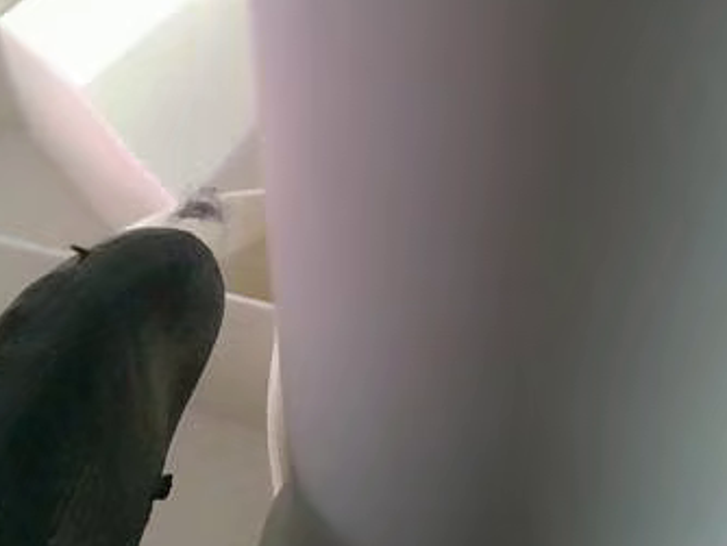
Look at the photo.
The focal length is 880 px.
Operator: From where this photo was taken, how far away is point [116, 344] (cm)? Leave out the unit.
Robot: 7.5
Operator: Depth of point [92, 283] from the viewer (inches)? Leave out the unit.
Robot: 3.1
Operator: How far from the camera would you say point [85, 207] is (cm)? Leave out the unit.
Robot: 19.8
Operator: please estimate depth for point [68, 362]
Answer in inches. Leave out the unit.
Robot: 2.8
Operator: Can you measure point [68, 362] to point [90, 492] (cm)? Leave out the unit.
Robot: 1.0
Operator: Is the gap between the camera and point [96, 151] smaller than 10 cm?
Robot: nope
